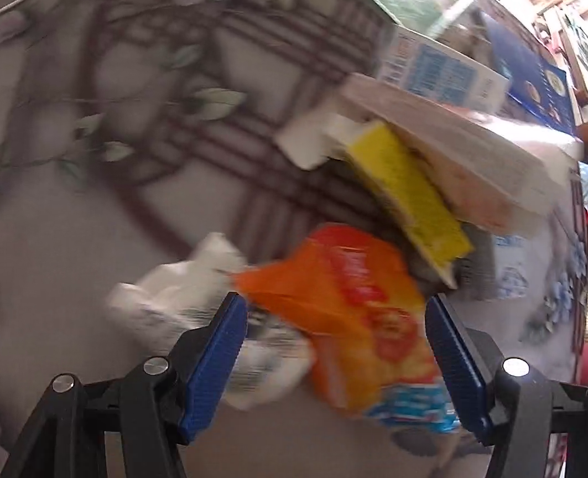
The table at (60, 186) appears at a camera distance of 17 centimetres.
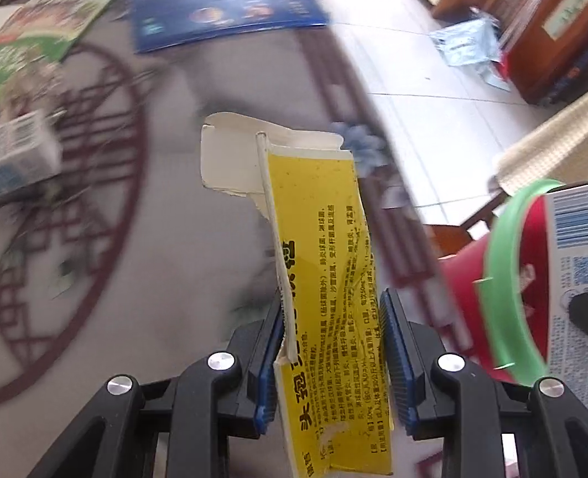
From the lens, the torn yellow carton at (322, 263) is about 10 centimetres away.
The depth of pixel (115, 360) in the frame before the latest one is 16 centimetres.
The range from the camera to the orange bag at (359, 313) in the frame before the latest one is 16 centimetres.
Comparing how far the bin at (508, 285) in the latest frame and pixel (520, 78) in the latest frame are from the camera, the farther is pixel (520, 78) in the latest frame.
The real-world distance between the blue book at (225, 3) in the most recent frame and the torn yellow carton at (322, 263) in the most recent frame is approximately 42 centimetres.
